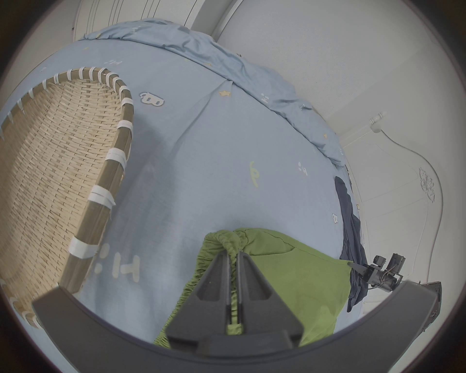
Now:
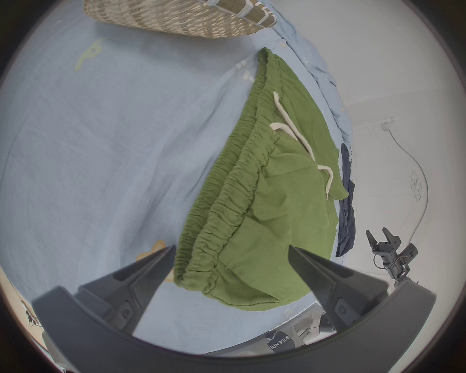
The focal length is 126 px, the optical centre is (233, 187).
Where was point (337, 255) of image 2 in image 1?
[349, 310]
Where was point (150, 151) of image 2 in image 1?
out of view
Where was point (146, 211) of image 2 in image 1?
moved
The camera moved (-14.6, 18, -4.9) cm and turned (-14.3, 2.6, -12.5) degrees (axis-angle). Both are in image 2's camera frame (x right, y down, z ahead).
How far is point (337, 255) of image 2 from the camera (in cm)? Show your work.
In image 1: (349, 310)
Lens distortion: too large to triangulate
Estimated depth ~ 43.5 cm
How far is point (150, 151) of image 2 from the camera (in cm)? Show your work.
In image 1: out of view, so can't triangulate
Estimated depth ~ 8.1 cm
